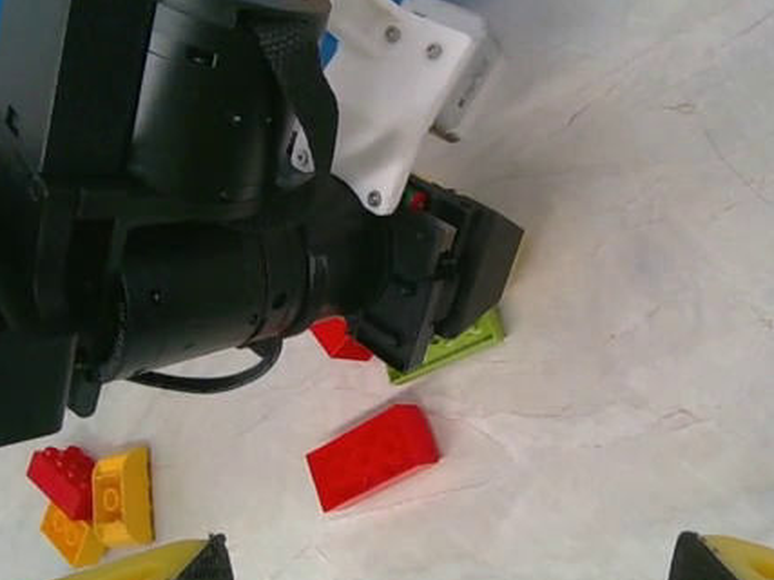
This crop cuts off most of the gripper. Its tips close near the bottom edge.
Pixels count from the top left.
[INFO] lateral correction for the flat red brick seen at 374,457 (centimetres; count right as positive): -3.4
[INFO] forward distance from the jaw tips along the tool axis to the flat red brick seen at 374,457 (centimetres): 21.4
